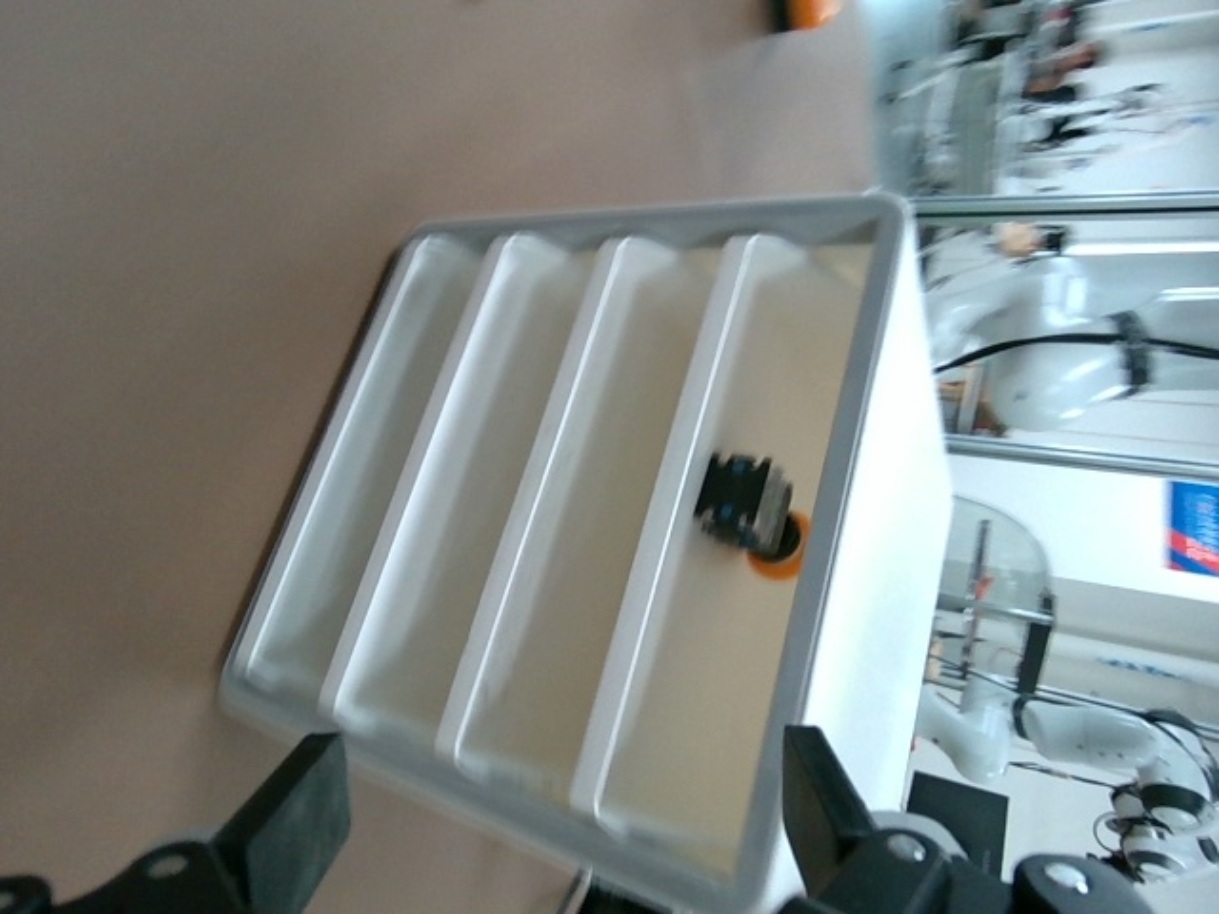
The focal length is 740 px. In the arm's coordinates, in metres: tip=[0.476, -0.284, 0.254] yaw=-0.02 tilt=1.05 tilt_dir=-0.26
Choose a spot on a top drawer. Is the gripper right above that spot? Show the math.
Top drawer: at (772, 324)
Going straight down, the gripper lands at: (31, 536)
Offset right in the image ≈ 0.221 m
Offset up in the image ≈ 0.069 m
Image right, in the arm's axes = (cos(yaw), sin(yaw)) = (cos(-0.02), sin(-0.02)) = (1.000, -0.020)
Image up, in the arm's axes = (-sin(yaw), cos(yaw)) = (0.020, 1.000)
Move = offset right · image right + offset up · image up = 0.221 · (1.000, -0.020) + 0.069 · (0.020, 1.000) = (0.222, 0.065) m
Goal = tip + move = (0.476, -0.284) + (0.222, 0.065) = (0.698, -0.219) m
Distance to move = √(0.222² + 0.065²) = 0.231 m
Lined up (within 0.02 m)? 0.231 ≥ 0.02, so no
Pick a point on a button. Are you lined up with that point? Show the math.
Button: at (745, 511)
Going straight down, the gripper lands at: (31, 536)
Offset right in the image ≈ 0.168 m
Offset up in the image ≈ -0.004 m
Image right, in the arm's axes = (cos(yaw), sin(yaw)) = (cos(-0.02), sin(-0.02)) = (1.000, -0.020)
Image up, in the arm's axes = (-sin(yaw), cos(yaw)) = (0.020, 1.000)
Move = offset right · image right + offset up · image up = 0.168 · (1.000, -0.020) + (-0.004) · (0.020, 1.000) = (0.168, -0.007) m
Goal = tip + move = (0.476, -0.284) + (0.168, -0.007) = (0.644, -0.291) m
Distance to move = √(0.168² + (-0.007)²) = 0.168 m
Lined up (within 0.02 m)? 0.168 ≥ 0.02, so no
